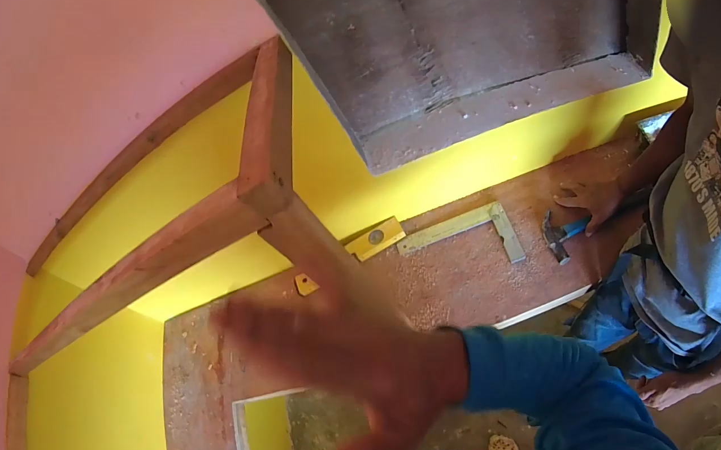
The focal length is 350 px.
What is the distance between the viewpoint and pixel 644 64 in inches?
20.64

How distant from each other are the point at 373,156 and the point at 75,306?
1.939 feet

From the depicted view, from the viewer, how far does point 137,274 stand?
282mm

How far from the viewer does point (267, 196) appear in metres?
0.245

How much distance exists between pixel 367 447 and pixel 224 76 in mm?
483

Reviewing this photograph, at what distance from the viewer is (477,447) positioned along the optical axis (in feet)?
3.444

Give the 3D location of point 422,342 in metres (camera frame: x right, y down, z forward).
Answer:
(0.039, 0.074, 0.209)

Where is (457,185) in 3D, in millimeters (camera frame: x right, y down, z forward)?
(215, -92, 755)

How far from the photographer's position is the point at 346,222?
0.798 meters

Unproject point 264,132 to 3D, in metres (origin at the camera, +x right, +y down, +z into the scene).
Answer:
(-0.079, -0.078, 0.273)

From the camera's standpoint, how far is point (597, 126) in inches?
25.66

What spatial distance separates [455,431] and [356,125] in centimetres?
111.5

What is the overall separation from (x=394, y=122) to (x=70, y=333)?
0.724m

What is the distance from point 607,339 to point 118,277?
90.4 centimetres

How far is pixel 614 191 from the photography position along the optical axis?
54.2 cm

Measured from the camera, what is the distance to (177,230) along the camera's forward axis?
26.3cm

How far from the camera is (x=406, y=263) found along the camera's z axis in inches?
30.04
